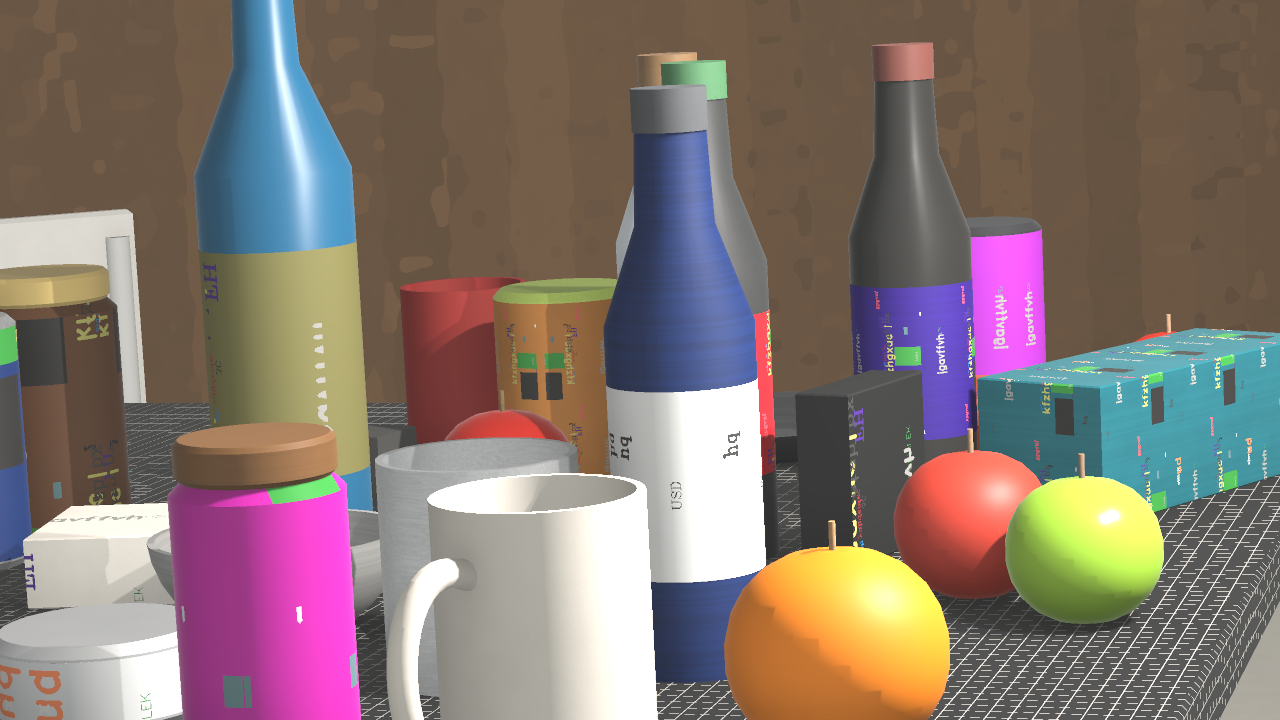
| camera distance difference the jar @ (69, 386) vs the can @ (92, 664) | 0.39 m. |
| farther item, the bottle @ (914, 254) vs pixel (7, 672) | The bottle @ (914, 254). |
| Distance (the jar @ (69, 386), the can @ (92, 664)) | 0.41 m. |
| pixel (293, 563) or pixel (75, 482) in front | Pixel (293, 563). |
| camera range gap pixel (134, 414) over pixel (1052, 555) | 0.74 m. |
